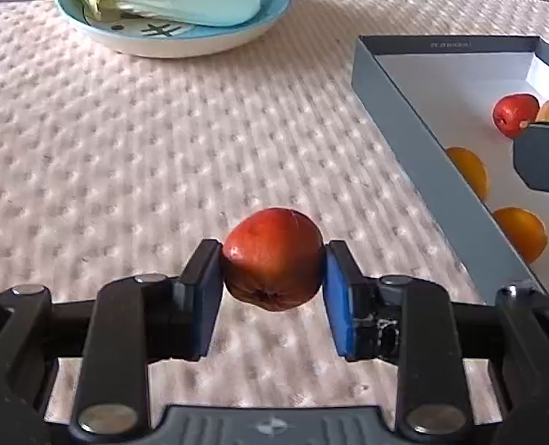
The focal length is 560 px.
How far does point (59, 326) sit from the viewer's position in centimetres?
9.4

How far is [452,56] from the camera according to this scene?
1.335ft

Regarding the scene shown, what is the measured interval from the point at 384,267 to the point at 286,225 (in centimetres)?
14.3

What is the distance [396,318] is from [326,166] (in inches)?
9.22

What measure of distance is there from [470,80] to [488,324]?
14.40 inches

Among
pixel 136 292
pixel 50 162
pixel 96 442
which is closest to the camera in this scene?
pixel 96 442

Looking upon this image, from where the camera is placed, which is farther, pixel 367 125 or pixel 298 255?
pixel 367 125

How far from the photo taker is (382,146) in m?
0.354

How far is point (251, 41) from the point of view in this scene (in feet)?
1.406

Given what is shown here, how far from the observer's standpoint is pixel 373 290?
0.114 meters

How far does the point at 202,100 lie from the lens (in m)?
0.375

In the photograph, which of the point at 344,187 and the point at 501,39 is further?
the point at 501,39

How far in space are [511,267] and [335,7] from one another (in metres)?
0.375

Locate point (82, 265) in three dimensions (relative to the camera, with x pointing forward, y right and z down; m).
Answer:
(0.260, -0.093, 0.023)

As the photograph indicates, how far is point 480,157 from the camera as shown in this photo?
13.68 inches

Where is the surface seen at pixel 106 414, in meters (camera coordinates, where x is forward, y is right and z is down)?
(0.066, -0.021, 0.025)

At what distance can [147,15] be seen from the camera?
0.435 meters
